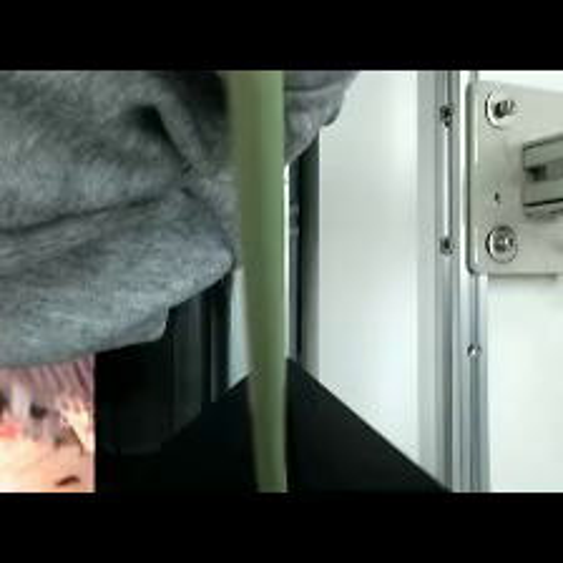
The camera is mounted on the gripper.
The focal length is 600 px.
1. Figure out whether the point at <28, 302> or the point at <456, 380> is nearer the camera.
It's the point at <28, 302>.
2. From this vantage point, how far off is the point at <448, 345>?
Roughly 32.4 centimetres.
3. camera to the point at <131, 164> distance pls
Maybe 19.0 centimetres.
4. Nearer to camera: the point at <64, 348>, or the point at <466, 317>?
The point at <64, 348> is closest.
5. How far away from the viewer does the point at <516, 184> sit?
That's 31.9 centimetres.
